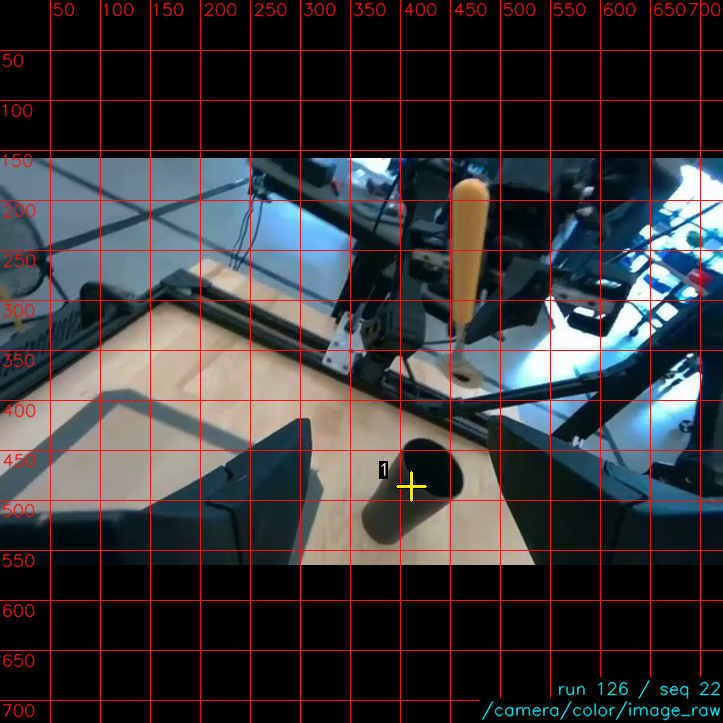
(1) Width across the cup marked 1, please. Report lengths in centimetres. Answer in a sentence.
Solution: Edge to edge, the cup marked 1 spans 6.4 centimetres.
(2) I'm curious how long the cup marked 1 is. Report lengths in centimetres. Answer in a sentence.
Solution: The length of the cup marked 1 is about 14.4 centimetres.
